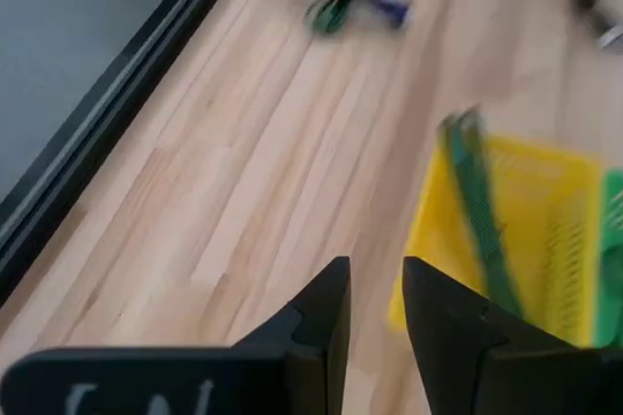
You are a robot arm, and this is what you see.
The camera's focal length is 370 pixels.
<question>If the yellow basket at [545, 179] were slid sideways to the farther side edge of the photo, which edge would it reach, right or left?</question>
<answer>left</answer>
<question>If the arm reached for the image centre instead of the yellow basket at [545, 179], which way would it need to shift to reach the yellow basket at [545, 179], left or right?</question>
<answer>right</answer>
